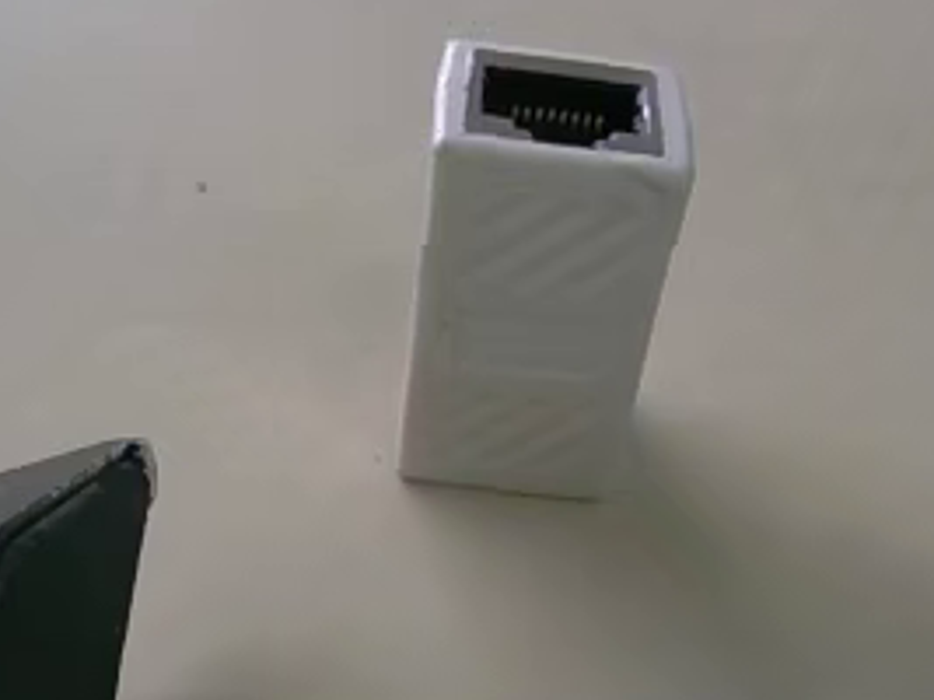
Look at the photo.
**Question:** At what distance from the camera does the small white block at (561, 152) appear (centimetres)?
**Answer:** 10.3cm.

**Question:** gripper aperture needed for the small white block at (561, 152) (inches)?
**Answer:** 0.8in.

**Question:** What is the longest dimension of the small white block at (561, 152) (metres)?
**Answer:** 0.039m.

